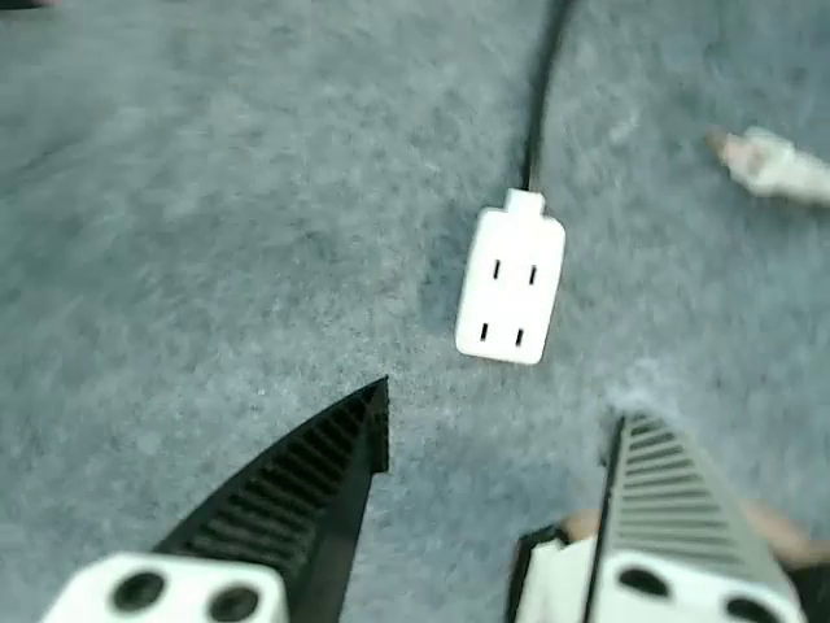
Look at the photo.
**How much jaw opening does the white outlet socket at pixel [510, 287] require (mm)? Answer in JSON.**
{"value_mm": 30}

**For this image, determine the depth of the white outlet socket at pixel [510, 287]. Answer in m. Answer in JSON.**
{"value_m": 0.191}

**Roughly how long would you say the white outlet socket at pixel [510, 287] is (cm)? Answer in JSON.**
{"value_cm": 5.6}

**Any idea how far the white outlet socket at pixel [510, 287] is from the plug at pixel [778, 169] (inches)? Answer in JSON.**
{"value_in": 3.5}

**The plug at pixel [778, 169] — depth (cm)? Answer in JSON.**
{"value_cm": 18.0}

